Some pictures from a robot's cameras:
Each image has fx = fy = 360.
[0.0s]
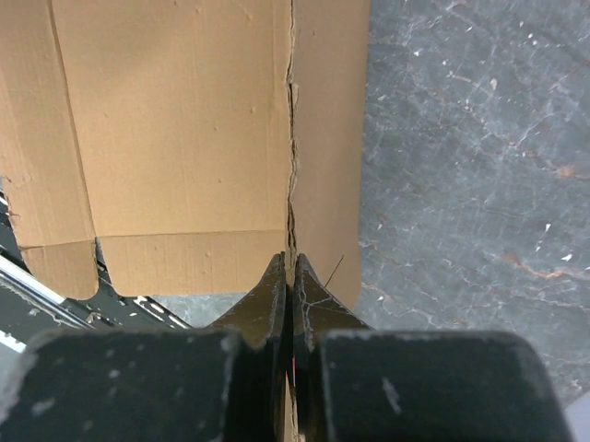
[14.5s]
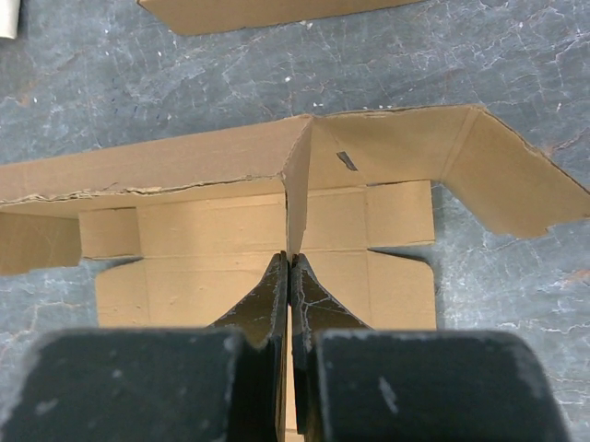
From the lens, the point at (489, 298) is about 30.1cm away.
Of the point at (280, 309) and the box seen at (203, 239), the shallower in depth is the point at (280, 309).
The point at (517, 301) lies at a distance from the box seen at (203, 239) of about 29.6cm.
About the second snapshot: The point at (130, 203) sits 36.5cm from the camera.
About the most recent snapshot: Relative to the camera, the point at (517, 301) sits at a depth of 29.5cm.
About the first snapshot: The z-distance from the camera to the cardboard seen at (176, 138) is 31.5cm.
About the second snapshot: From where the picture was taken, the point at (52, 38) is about 43.1cm away.
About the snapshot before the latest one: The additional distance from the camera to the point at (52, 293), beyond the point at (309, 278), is 22.5cm.
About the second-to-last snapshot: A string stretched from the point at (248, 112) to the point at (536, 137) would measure 26.9cm.
